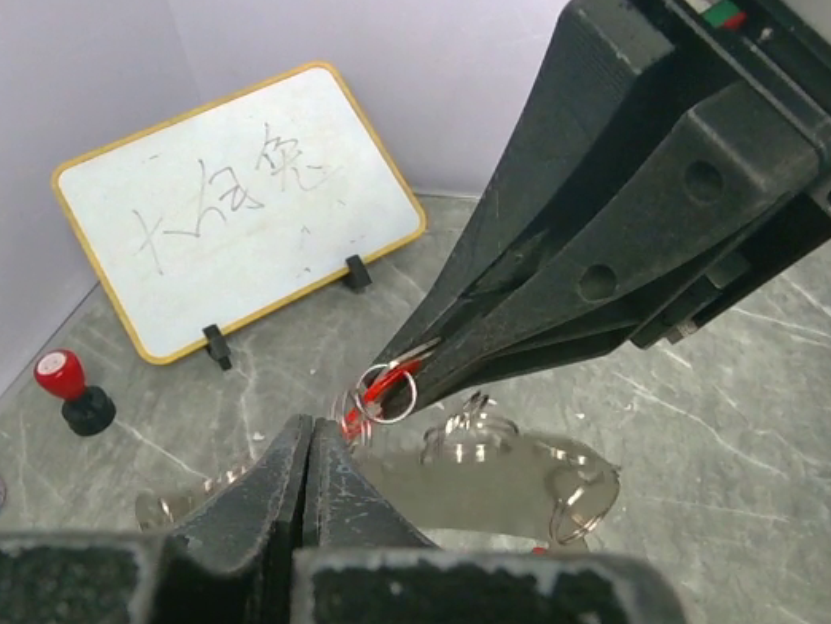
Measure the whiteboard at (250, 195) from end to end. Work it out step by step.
True size ≈ 29.7 cm
Opposite edges: (98, 273), (373, 133)
Size in pixels = sqrt((373 - 98)^2 + (273 - 133)^2) = 309 px
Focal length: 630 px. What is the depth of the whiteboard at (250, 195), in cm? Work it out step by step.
Distance = focal length * true size / size in pixels = 630 * 29.7 / 309 = 60.6 cm
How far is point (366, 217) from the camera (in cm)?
60.1
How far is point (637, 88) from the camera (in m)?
0.116
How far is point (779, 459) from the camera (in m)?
0.420
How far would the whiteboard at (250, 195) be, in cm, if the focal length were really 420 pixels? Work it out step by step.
Distance = focal length * true size / size in pixels = 420 * 29.7 / 309 = 40.4 cm
